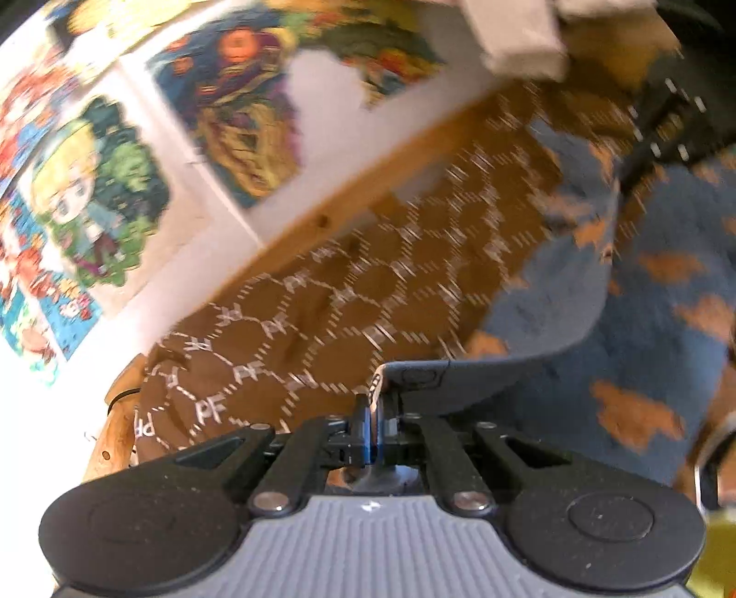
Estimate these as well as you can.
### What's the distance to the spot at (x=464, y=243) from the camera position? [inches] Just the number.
19.2

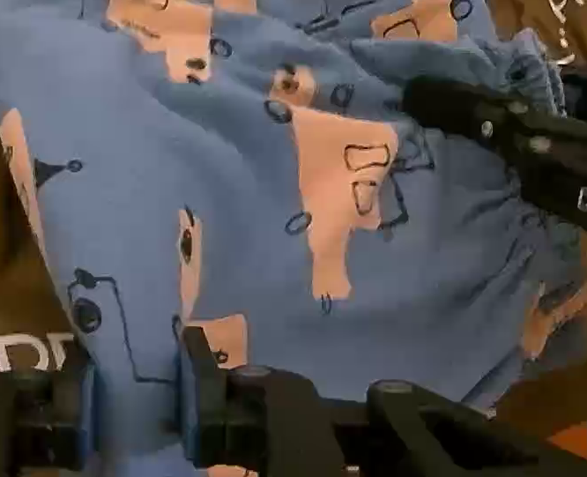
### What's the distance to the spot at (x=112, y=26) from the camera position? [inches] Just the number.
7.9

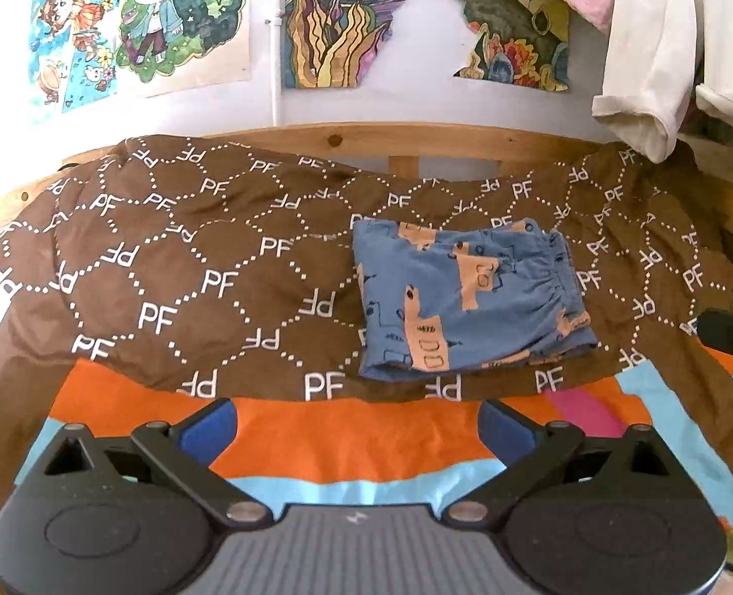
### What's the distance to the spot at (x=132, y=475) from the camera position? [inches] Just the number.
3.0

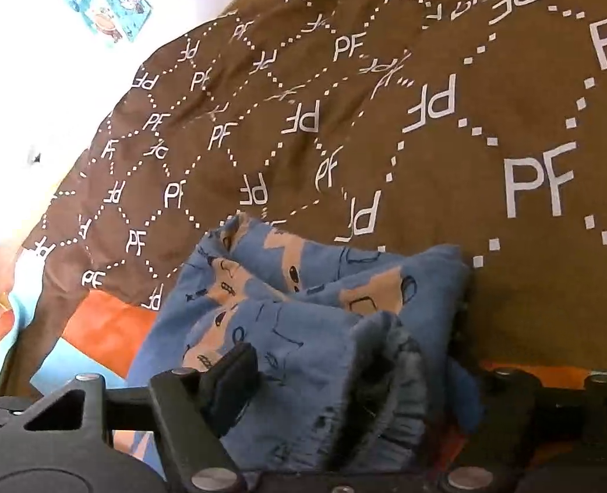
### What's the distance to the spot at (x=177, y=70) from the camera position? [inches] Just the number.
20.0

